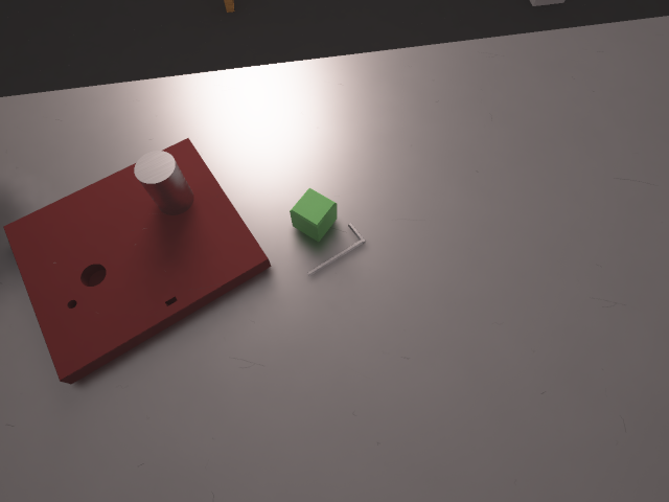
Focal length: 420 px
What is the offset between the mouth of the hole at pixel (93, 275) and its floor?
1 centimetre
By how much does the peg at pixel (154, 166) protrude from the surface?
4 centimetres
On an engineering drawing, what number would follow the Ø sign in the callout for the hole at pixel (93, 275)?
2 centimetres
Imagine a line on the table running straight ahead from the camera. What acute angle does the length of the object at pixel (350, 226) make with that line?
57 degrees
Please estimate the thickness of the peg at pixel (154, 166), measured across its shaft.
3 centimetres
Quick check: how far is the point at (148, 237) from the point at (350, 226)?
16 centimetres
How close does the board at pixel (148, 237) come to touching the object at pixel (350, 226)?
3 centimetres
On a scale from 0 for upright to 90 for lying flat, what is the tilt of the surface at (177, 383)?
90 degrees
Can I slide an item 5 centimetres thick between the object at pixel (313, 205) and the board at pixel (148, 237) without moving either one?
No
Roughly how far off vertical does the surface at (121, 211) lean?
90 degrees
